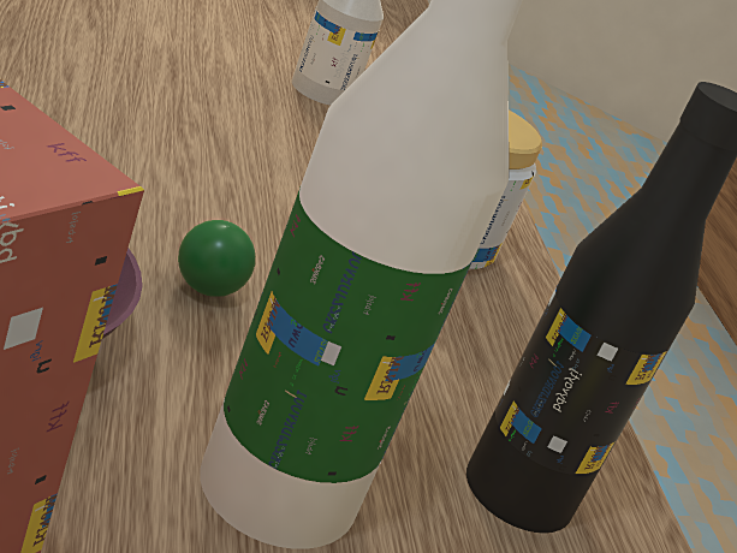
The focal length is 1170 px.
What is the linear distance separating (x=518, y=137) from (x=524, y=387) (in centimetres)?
24.7

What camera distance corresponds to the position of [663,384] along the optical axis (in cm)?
207.8

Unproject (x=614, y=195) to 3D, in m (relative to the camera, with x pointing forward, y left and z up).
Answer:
(2.758, -0.584, 0.192)

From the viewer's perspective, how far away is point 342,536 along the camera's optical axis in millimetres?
535

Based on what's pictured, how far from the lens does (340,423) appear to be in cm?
48.2

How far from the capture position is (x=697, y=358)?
86.80 inches

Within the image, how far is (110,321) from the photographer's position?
1.863 feet

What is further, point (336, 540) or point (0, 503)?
point (336, 540)

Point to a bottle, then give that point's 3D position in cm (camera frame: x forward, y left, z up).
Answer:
(608, 326), at (52.3, -10.8, -2.2)

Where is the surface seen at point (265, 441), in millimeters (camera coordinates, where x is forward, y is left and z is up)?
(493, 43, -69)

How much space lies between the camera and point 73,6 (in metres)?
0.941

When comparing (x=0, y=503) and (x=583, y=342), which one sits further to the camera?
(x=583, y=342)

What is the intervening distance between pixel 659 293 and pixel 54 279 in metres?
0.279

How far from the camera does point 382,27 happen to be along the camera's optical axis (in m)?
1.165

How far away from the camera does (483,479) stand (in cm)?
58.6

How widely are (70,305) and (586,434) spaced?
0.925ft

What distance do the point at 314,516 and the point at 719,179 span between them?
0.228 meters
